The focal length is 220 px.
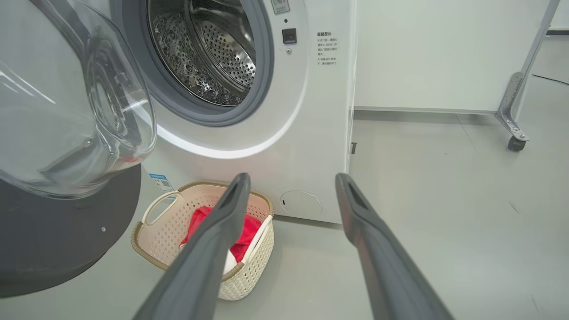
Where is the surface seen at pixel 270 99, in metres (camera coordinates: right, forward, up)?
(-0.026, 0.414, 0.146)

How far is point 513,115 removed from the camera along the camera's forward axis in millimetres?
786

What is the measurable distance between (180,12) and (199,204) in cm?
59.8

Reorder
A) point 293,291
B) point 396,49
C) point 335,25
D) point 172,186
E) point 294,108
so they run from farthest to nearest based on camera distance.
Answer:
point 396,49 > point 172,186 > point 293,291 > point 294,108 > point 335,25

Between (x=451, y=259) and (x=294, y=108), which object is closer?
(x=294, y=108)

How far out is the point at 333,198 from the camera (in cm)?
51.5

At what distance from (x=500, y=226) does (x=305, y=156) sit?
0.536 m

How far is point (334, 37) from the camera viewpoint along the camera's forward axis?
31.2 centimetres

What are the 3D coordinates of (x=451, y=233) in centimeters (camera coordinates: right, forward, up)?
(42.0, 53.3, -14.5)

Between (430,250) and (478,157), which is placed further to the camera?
(478,157)

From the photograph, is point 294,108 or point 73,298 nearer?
point 294,108

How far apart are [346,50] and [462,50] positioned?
709mm

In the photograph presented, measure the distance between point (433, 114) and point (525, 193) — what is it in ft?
1.750

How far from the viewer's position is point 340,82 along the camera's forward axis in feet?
1.135

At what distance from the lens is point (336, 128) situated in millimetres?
397

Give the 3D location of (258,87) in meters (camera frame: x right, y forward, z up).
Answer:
(-0.048, 0.403, 0.165)

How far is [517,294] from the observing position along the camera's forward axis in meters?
0.403

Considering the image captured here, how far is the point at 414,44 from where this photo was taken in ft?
2.486

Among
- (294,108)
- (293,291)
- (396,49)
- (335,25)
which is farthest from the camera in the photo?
(396,49)

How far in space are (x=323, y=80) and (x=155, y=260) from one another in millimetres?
460

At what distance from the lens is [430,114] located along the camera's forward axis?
1.004 metres

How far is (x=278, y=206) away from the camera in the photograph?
1.908ft

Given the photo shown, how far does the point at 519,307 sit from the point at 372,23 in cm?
89.0
